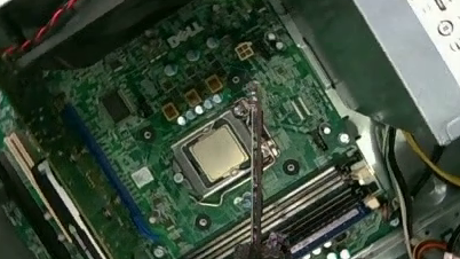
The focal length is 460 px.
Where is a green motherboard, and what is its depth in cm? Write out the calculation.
Pixel: (132, 141)
Edges: (19, 232), (327, 96)
Size in the image = √((327 - 19)² + (232 - 96)²) = 337 px
True size ≈ 24.6 cm
Depth = focal length · true size / size in the image = 460 · 24.6 / 337 = 33.6 cm
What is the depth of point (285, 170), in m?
0.330
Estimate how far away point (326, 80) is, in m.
0.332
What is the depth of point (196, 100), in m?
0.319
